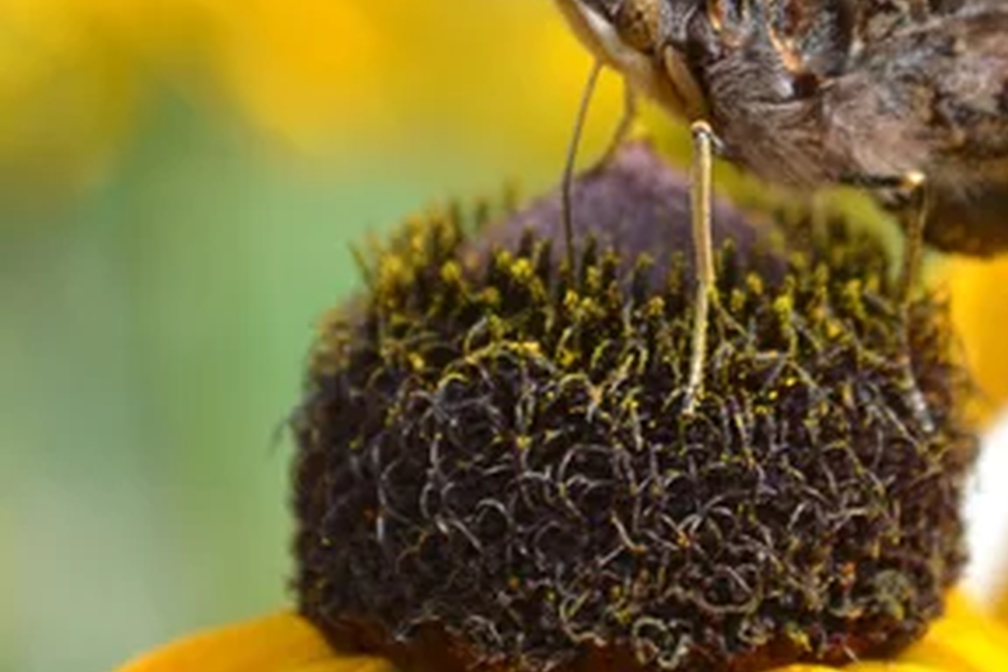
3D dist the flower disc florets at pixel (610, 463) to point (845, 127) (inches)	0.7
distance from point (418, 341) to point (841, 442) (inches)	0.5
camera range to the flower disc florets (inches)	5.0
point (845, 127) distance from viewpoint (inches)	5.5
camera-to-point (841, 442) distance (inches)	5.1
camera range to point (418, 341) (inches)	5.2
